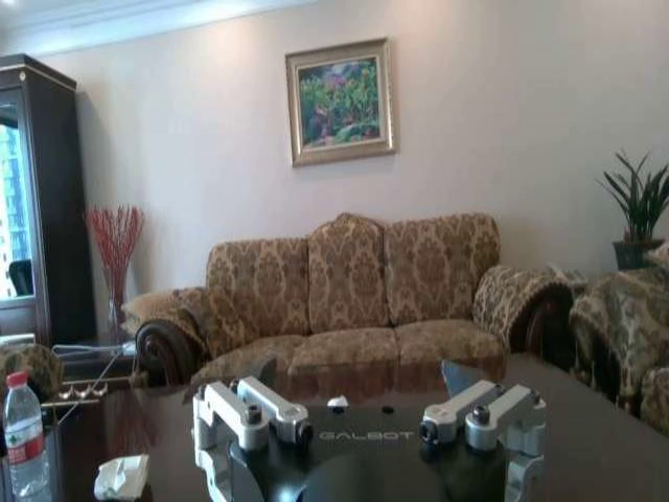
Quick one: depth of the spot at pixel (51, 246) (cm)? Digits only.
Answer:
248.8
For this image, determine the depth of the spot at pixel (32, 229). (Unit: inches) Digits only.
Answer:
95.1
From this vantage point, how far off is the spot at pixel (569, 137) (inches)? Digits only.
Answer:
96.6
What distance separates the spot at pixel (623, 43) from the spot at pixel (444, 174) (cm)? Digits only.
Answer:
140.0
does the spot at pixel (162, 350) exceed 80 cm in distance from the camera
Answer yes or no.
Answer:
Yes
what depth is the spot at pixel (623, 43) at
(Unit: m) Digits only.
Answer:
2.397
